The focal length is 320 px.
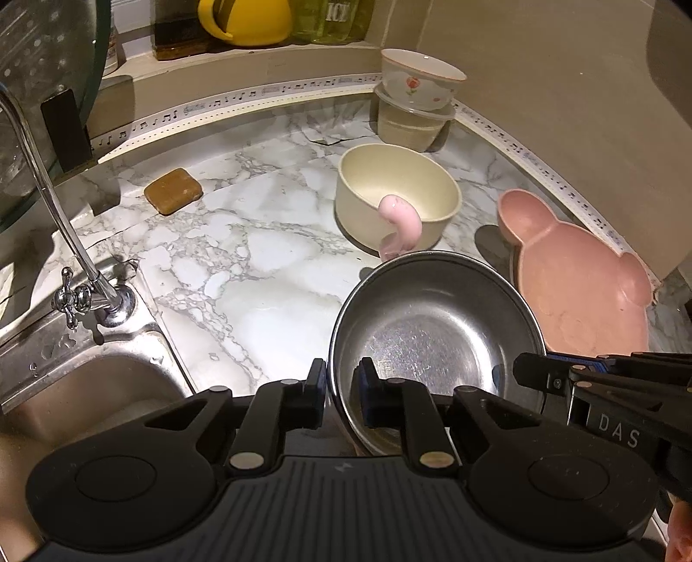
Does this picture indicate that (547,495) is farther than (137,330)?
No

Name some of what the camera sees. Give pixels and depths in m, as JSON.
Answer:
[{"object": "worktop", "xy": [259, 268], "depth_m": 0.258}, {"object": "sink", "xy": [87, 389], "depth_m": 0.199}, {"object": "shiny metal bowl", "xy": [432, 328], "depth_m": 0.192}]

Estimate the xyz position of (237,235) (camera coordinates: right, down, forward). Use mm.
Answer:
(-92, -45, 274)

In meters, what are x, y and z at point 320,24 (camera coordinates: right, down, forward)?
(-0.026, -0.312, 0.293)

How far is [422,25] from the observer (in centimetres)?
35.7

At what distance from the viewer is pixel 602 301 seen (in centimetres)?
27.0

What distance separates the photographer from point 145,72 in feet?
0.714

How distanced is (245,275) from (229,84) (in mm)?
214

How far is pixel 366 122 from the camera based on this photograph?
1.437ft

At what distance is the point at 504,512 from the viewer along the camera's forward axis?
4.1cm

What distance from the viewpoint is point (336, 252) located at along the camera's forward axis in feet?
0.924

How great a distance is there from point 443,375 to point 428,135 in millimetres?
337

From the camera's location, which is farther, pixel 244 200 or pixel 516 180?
pixel 516 180

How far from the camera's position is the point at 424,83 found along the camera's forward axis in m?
0.310

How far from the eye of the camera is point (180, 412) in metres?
0.078

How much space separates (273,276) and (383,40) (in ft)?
1.197

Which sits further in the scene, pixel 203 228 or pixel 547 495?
pixel 203 228

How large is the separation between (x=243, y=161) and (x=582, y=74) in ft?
1.379
